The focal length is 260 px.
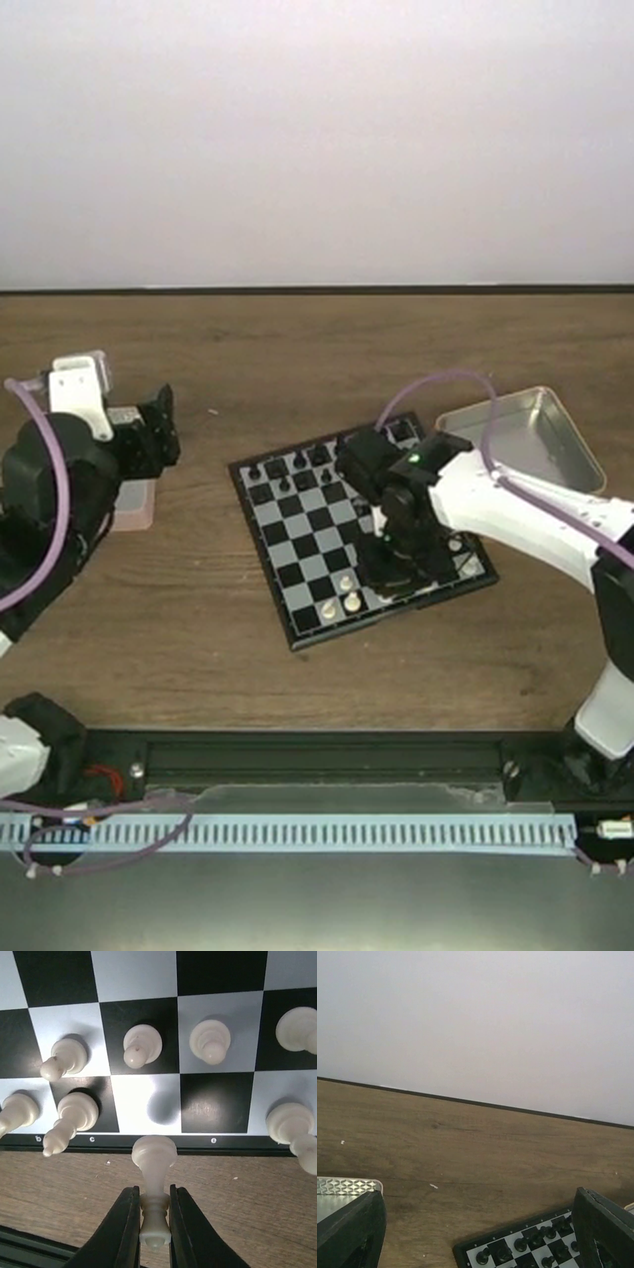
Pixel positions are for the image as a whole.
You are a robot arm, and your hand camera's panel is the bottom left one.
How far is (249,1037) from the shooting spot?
10.4cm

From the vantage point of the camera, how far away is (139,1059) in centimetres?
8.8

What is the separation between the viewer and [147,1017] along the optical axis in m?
0.10

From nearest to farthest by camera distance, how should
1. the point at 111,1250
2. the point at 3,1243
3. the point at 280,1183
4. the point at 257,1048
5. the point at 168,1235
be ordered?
the point at 111,1250 → the point at 168,1235 → the point at 257,1048 → the point at 280,1183 → the point at 3,1243

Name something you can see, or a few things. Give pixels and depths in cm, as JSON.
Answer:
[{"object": "empty square", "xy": [144, 1102], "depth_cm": 12.3}]

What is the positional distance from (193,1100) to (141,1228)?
0.06m

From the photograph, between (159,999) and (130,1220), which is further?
(159,999)

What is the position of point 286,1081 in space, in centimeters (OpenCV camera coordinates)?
(5.5, -1.2, 11.1)

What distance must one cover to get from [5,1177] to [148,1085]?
142mm

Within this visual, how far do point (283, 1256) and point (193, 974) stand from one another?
0.20 meters

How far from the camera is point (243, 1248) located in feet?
0.64

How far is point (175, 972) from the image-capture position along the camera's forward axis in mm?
95

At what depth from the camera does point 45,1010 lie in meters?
0.11

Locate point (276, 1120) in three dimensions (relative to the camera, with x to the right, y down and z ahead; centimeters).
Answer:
(5.2, 0.5, 11.4)

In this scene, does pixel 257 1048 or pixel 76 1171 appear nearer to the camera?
pixel 257 1048

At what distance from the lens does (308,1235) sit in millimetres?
181

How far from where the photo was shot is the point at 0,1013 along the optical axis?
0.359 feet
